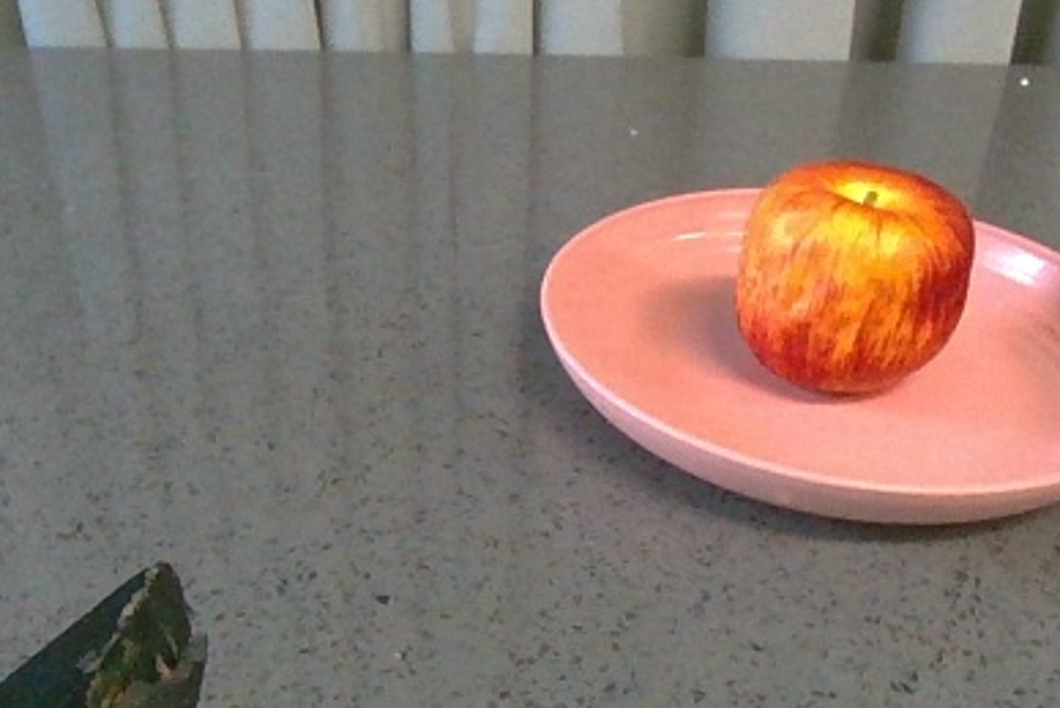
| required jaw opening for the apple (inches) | 2.6 |
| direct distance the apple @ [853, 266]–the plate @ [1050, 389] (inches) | 3.7 |
